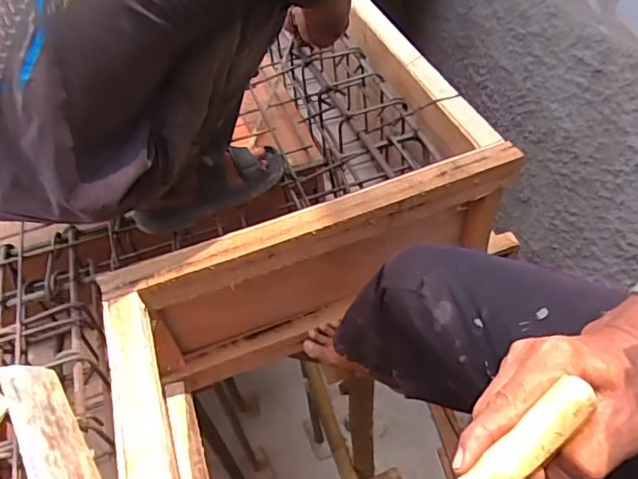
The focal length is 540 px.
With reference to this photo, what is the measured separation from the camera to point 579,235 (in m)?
2.461

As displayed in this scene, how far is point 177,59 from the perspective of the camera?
1.886 ft

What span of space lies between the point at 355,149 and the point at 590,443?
1.156m

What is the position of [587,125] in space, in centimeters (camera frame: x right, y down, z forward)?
(109.0, -46.4, 221.3)

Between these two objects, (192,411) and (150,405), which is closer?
(150,405)

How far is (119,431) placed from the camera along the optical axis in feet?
1.987

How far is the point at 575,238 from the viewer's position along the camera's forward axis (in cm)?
249.7

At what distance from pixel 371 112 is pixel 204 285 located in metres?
0.483

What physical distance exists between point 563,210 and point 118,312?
229.4 centimetres

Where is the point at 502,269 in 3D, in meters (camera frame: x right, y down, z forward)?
(0.176, 0.028, 0.525)

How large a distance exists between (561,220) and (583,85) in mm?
658

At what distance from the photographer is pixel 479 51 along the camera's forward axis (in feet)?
8.636

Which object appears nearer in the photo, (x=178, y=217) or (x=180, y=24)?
(x=180, y=24)

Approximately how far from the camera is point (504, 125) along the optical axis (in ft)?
8.986

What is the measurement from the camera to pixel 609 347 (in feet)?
1.093

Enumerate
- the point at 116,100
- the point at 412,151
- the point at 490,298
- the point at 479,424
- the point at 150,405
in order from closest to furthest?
the point at 479,424, the point at 490,298, the point at 116,100, the point at 150,405, the point at 412,151

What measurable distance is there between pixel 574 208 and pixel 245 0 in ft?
7.345

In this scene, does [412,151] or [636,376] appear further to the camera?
[412,151]

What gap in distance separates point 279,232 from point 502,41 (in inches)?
84.83

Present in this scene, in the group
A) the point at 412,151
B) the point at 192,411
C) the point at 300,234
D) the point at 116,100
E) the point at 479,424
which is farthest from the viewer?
the point at 412,151

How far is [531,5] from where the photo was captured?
227.4cm

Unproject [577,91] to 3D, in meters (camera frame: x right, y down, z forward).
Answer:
(1.048, -0.602, 2.205)

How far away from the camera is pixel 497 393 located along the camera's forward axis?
0.315 m
